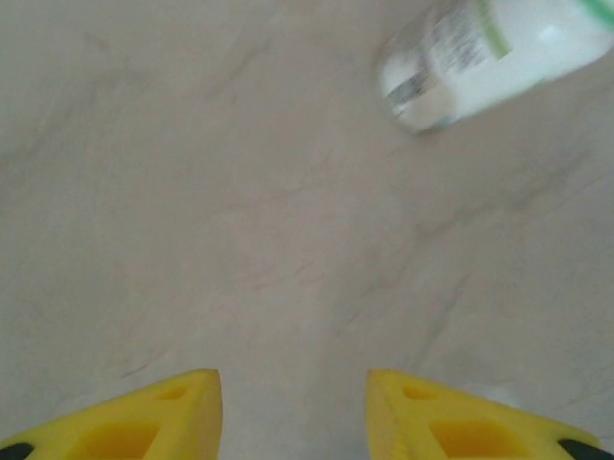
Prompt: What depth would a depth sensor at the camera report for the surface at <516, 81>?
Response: 0.176 metres.

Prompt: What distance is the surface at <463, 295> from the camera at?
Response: 0.225 metres.

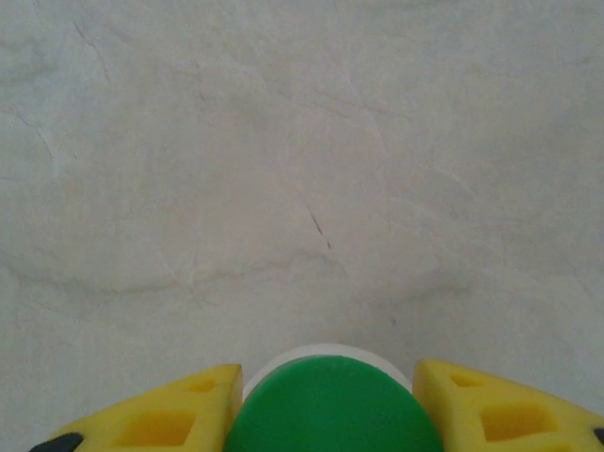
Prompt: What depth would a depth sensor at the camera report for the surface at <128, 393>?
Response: 0.207 metres.

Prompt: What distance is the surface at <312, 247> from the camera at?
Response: 0.192 metres.

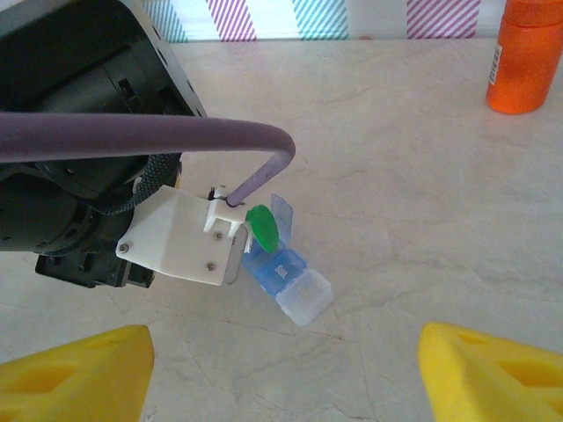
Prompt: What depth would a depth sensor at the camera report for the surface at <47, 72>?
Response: 0.130 metres.

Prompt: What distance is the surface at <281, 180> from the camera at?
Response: 0.383 metres.

